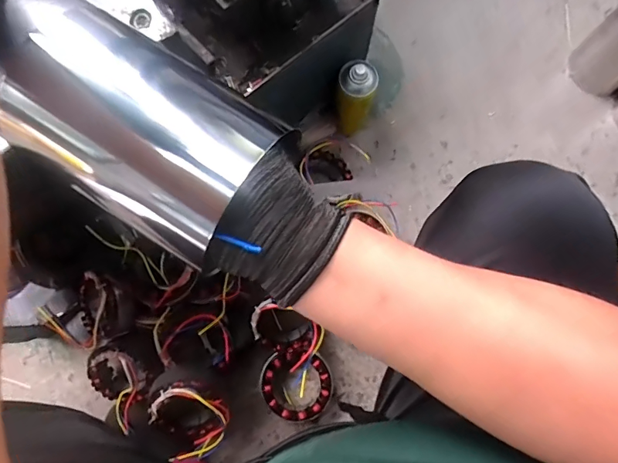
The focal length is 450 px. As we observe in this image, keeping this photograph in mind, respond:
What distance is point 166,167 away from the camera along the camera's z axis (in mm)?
284

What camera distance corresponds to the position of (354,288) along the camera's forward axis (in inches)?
10.77

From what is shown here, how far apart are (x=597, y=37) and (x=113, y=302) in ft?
3.059

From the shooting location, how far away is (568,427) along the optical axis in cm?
25.5

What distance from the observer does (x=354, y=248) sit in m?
0.276

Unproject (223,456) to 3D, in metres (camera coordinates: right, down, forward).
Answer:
(-0.144, 0.380, 0.753)

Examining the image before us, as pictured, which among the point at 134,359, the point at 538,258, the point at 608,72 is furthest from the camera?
the point at 608,72

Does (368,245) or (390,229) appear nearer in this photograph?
(368,245)

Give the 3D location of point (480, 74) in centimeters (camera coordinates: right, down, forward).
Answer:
(34.0, -31.1, 88.4)

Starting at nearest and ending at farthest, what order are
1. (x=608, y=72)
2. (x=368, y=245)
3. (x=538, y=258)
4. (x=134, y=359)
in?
1. (x=368, y=245)
2. (x=538, y=258)
3. (x=134, y=359)
4. (x=608, y=72)

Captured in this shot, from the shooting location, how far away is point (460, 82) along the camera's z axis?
0.880 m

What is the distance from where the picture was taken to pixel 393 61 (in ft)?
2.877

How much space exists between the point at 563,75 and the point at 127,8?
2.706 ft

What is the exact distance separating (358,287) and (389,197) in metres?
0.570

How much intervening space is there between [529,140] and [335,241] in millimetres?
721

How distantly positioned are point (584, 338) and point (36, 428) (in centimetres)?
41.4

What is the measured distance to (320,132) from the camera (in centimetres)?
82.4

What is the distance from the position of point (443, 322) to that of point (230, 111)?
19.7cm

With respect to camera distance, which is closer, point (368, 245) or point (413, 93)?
point (368, 245)

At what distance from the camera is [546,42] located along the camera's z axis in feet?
2.733

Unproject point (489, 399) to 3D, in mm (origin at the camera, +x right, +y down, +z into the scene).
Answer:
(109, 101, 269)

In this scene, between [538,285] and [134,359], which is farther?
[134,359]

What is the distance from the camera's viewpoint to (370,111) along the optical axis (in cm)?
83.9
